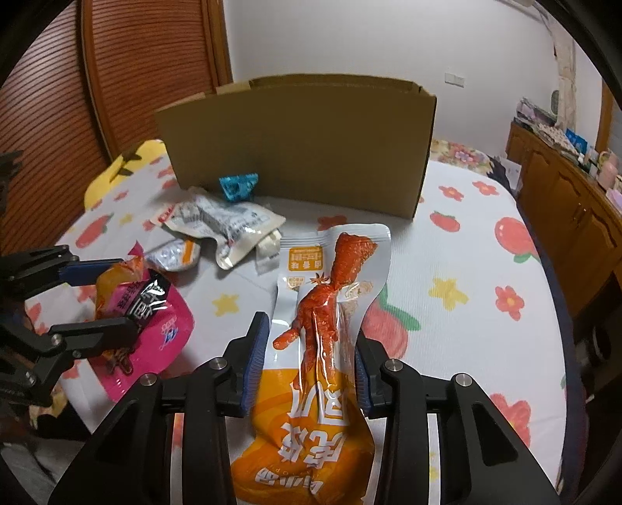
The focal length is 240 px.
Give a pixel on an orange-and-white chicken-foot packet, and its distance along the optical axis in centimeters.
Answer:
(322, 330), 10.6 centimeters

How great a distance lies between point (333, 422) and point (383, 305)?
92 mm

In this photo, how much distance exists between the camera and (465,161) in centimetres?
92.9

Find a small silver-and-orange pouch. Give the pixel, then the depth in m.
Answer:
[175,255], 0.184 m

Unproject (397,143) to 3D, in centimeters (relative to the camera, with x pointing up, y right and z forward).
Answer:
(9.2, 7.5, 16.7)

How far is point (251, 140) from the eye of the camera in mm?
208

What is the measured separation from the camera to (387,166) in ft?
0.61

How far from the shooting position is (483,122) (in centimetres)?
132.0

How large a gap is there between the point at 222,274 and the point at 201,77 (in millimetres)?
1219

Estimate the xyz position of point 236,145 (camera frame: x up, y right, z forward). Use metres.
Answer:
(0.114, -0.069, 0.218)

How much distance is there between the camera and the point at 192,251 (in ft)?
0.62

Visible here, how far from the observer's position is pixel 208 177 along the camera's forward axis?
0.26 meters

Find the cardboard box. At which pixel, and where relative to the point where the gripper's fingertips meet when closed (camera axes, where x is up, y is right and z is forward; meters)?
(303, 147), offset (0.135, -0.002, 0.069)

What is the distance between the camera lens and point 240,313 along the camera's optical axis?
0.516 feet

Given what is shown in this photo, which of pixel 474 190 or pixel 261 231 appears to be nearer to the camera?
pixel 261 231

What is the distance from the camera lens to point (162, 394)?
60 mm

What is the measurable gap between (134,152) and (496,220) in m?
0.92

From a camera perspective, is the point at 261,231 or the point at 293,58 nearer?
the point at 261,231

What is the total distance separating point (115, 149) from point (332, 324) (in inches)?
36.91

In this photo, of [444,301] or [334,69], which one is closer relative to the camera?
[444,301]
